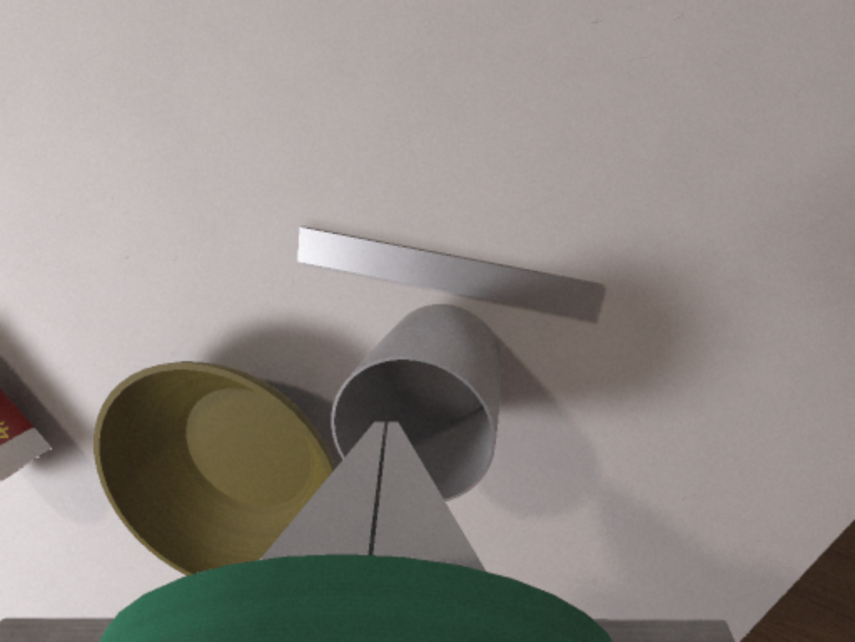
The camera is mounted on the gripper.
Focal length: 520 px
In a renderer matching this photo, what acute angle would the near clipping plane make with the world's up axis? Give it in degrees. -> 67 degrees
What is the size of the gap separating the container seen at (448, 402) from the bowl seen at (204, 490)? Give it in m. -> 0.03 metres
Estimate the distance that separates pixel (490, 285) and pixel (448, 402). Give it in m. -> 0.06 metres
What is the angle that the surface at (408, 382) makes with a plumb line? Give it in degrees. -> 90 degrees
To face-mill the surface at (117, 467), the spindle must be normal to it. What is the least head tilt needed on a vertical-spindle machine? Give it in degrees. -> 63 degrees
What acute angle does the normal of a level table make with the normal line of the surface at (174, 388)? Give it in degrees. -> 47 degrees
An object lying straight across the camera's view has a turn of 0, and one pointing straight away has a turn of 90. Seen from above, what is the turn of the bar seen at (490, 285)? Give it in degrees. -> 8 degrees
